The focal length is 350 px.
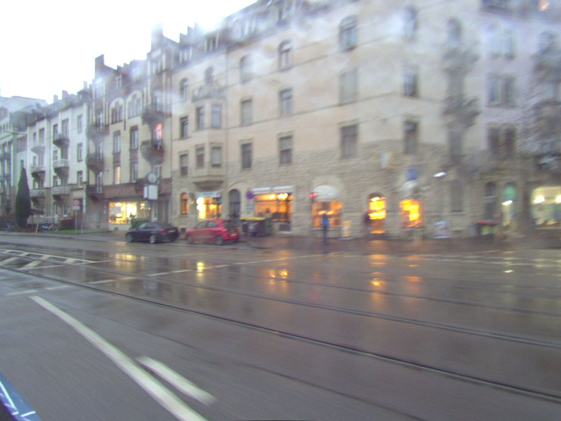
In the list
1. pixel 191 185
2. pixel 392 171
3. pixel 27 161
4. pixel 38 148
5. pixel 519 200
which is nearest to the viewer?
pixel 392 171

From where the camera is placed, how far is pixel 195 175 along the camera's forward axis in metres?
29.5

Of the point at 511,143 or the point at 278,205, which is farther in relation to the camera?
the point at 278,205

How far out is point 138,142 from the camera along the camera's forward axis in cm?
3660

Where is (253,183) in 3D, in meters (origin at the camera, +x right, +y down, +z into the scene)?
(-2.10, -2.02, 27.16)

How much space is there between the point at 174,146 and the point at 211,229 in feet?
48.6

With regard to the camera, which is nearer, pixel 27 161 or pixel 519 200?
pixel 519 200

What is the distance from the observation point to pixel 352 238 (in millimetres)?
21910

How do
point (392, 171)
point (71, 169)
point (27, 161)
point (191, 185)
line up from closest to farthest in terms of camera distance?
point (392, 171)
point (191, 185)
point (71, 169)
point (27, 161)

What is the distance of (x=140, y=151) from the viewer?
119 ft

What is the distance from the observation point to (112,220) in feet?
131

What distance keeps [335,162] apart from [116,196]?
27053mm

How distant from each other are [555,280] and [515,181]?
761 inches

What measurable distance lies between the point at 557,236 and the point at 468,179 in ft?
25.3

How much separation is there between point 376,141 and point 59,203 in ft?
143

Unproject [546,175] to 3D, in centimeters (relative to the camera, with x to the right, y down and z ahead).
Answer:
(1789, -226, 2374)

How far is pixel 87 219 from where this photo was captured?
42.7m

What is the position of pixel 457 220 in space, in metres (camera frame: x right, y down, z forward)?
(11.31, 0.61, 22.53)

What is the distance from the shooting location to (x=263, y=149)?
87.4 feet

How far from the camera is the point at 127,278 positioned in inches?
1460

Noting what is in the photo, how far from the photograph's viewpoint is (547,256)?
43.2 ft

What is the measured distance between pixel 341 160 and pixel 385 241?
5894 millimetres
